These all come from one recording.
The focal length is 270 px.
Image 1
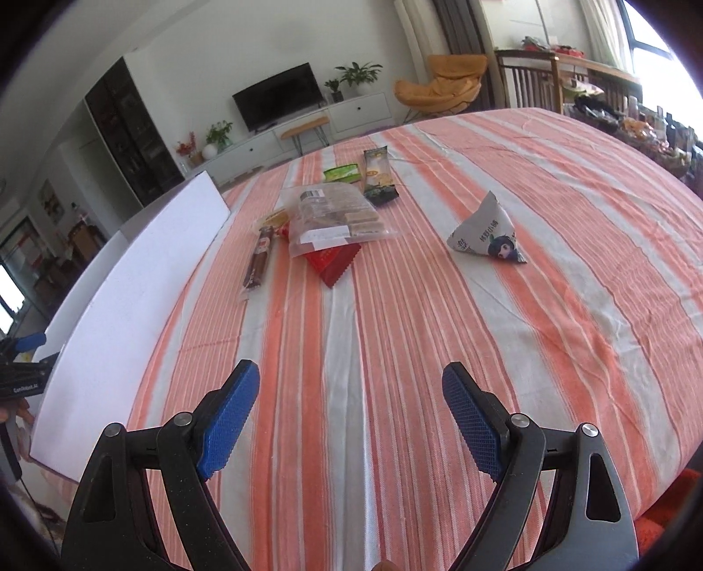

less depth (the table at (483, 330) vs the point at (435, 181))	the table at (483, 330)
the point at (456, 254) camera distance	21 cm
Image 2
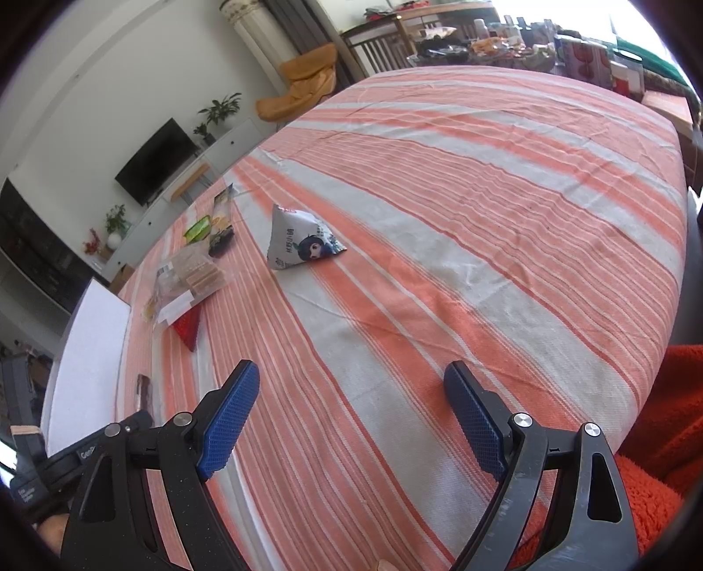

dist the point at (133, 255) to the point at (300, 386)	320 cm
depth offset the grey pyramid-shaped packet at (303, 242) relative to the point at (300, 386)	4 cm
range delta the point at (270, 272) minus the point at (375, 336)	8 cm
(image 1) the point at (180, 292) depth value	32 cm
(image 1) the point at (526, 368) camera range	13 cm
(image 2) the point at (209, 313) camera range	24 cm
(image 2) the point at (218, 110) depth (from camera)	209 cm
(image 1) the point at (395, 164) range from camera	38 cm
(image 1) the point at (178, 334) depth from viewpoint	26 cm
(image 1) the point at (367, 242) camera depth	26 cm
